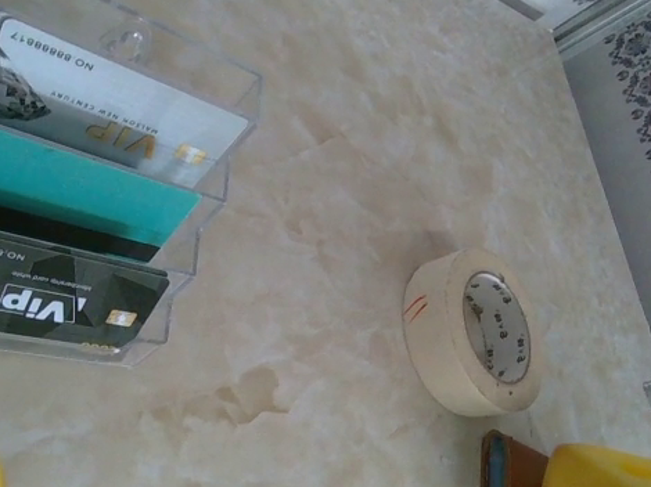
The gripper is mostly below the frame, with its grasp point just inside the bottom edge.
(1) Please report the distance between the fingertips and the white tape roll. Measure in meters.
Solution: 0.295 m.
